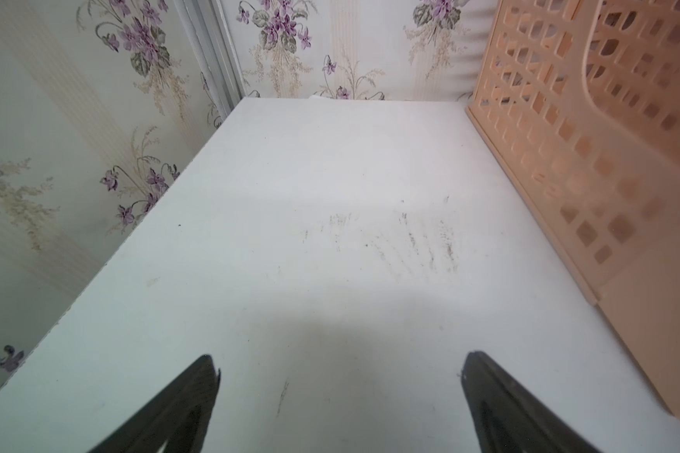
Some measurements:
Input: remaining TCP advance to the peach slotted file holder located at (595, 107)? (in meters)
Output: 0.124 m
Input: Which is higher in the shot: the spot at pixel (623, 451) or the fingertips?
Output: the fingertips
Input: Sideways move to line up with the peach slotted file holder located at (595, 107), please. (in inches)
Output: right by 6.6 in
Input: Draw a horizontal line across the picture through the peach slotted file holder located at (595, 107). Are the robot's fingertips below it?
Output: yes
